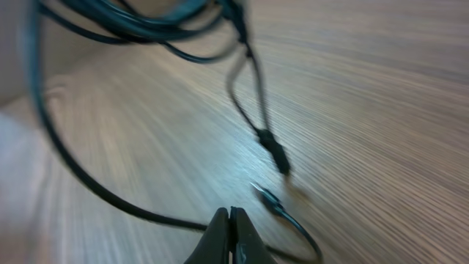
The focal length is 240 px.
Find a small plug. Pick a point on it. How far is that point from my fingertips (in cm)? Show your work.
Where the fingertips would meet: at (231, 218), depth ≈ 9.5 cm
Small plug: at (271, 202), depth ≈ 19.3 cm
Ahead = object depth − fingertip depth = 19.3 − 9.5 = 9.8 cm
Right of the fingertips ≈ 3.2 cm
Down from the fingertips ≈ 2.3 cm
Straight-line distance = √(ahead² + right² + down²) = √(9.8² + 3.2² + 2.3²) = 10.6 cm
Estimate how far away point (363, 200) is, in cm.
17.0
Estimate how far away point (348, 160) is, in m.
0.194
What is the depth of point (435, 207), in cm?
15.2
